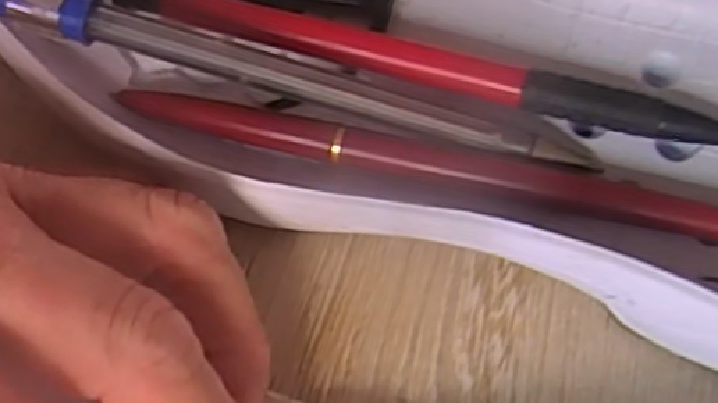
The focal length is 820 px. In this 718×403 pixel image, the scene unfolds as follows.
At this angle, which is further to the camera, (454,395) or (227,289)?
(454,395)

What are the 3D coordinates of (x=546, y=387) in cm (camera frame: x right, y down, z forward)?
(4.2, 4.1, 18.1)

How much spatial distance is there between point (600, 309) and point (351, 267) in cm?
5.8

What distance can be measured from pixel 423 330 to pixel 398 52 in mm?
63

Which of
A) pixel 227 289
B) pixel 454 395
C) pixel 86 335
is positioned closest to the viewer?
pixel 86 335

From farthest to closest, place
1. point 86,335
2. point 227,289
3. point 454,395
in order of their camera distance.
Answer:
point 454,395
point 227,289
point 86,335

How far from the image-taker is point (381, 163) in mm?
175

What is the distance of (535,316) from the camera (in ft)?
0.615

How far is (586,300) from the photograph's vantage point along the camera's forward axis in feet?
0.614

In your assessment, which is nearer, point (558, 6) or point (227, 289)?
point (227, 289)

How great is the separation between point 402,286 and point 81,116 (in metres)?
0.081

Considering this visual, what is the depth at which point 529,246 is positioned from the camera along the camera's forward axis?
0.153m

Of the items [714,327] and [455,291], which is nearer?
[714,327]

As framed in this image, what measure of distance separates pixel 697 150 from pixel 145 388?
12.1 cm

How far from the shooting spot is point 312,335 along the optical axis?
186 mm

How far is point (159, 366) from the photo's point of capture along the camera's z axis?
14.0cm

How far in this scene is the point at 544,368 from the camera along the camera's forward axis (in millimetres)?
183

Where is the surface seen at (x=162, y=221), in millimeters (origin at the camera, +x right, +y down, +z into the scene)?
(-37, 4, 155)

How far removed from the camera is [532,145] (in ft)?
0.560

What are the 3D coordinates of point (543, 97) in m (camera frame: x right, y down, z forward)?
(0.039, -0.022, 0.174)

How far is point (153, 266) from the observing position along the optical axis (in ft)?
0.514

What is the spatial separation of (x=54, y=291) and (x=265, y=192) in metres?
0.049
